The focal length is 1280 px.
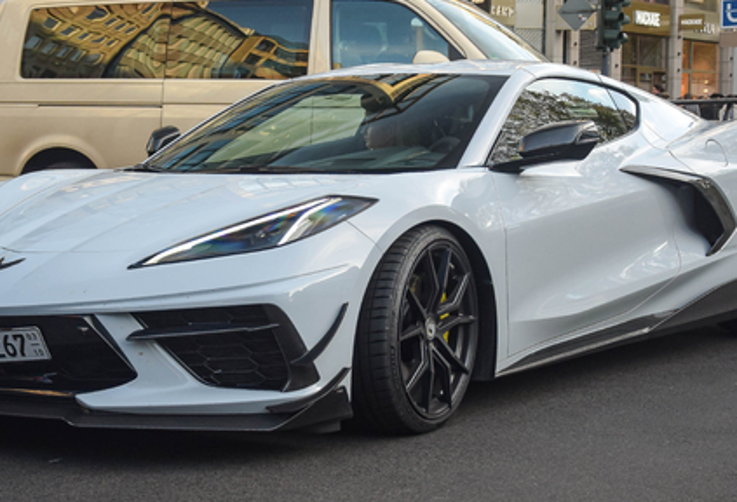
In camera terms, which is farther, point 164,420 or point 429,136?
point 429,136

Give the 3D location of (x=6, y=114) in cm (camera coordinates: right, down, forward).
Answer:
(-289, -109, 1020)

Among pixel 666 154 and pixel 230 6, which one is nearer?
pixel 666 154

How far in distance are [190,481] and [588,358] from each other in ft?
7.98

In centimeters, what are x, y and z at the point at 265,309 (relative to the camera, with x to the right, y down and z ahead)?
(-29, 17, 365)

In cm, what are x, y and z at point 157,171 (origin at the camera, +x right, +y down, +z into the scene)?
(-81, -31, 494)

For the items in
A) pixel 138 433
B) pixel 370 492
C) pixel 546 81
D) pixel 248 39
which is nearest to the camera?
pixel 370 492

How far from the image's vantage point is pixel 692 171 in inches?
213

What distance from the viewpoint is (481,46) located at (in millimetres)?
9073

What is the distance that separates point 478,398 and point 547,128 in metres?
1.03

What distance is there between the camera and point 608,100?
5.47m

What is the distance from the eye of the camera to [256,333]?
3679 mm

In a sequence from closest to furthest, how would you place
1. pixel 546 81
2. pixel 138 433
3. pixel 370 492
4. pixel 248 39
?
pixel 370 492 → pixel 138 433 → pixel 546 81 → pixel 248 39

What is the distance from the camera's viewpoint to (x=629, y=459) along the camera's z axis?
152 inches

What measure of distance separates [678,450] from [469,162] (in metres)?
1.24

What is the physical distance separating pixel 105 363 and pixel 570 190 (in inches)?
77.1

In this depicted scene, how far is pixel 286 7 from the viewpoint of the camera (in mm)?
9547

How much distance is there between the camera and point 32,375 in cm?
376

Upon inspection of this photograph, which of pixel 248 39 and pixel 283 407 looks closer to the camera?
pixel 283 407

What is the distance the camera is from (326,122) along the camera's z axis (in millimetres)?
4928

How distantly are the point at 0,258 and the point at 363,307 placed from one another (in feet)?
3.72

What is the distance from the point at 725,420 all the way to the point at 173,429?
187 cm

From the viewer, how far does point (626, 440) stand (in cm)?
410
